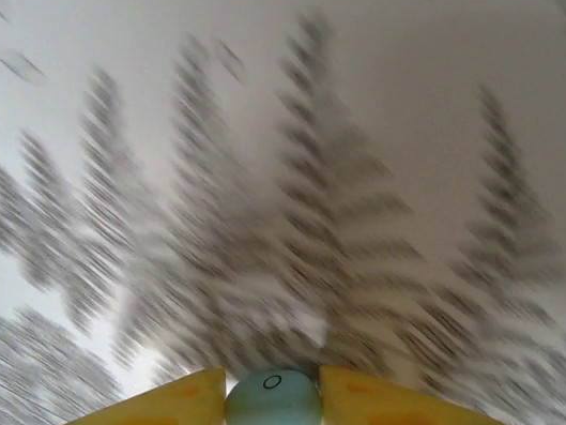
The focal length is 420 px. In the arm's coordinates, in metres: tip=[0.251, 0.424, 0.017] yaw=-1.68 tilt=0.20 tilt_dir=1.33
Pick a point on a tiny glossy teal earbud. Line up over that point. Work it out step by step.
Tiny glossy teal earbud: at (272, 409)
Where the gripper would land: (272, 386)
Gap right in the image ~ 0.002 m
Gap up in the image ~ 0.003 m
Image right, in the arm's axes = (cos(yaw), sin(yaw)) = (cos(-1.68), sin(-1.68)) = (-0.109, -0.994)
Image up, in the arm's axes = (-sin(yaw), cos(yaw)) = (0.994, -0.109)
Move = gap right * image right + gap up * image up = 0.002 * (-0.109, -0.994) + 0.003 * (0.994, -0.109) = (0.003, -0.002) m
New position = tip + move = (0.251, 0.424) + (0.003, -0.002) = (0.254, 0.422) m
Distance to move = sqrt(0.003**2 + (-0.002)**2) = 0.004 m
Lined up already (within 0.02 m)? 0.004 < 0.02, so yes
